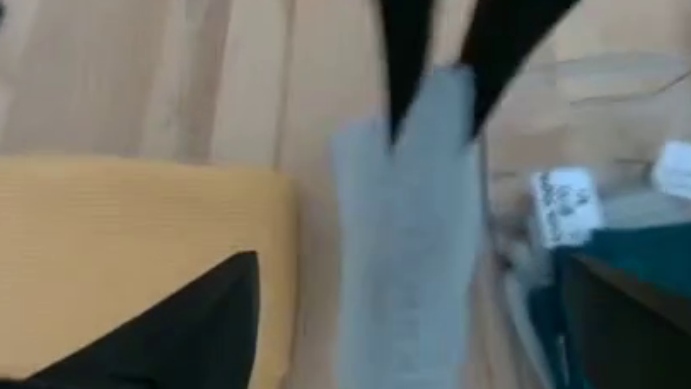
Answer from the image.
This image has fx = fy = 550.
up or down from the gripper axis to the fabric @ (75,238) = Down.
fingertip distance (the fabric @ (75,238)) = 27.4 centimetres.
